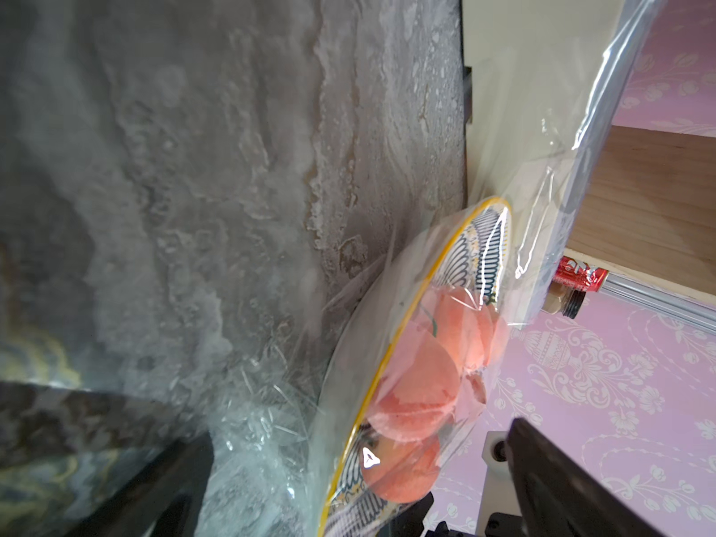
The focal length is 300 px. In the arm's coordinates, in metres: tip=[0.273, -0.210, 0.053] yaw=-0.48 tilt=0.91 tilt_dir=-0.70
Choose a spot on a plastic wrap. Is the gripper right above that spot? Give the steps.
Plastic wrap: at (260, 418)
Spot straight below the gripper: (280, 364)
Error right in the picture ≈ -0.014 m
Error up in the picture ≈ -0.017 m
Picture right, in the arm's axes = (cos(yaw), sin(yaw)) = (cos(-0.48), sin(-0.48)) = (0.887, -0.462)
Picture up, in the arm's axes = (-sin(yaw), cos(yaw)) = (0.462, 0.887)
Move = error right × picture right + error up × picture up = -0.014 × (0.887, -0.462) + (-0.017) × (0.462, 0.887) = (-0.020, -0.009) m
Goal = tip + move = (0.273, -0.210) + (-0.020, -0.009) = (0.253, -0.219) m
Distance to move = √((-0.020)² + (-0.009)²) = 0.022 m
Lined up (within 0.02 m)? 0.022 ≥ 0.02, so no
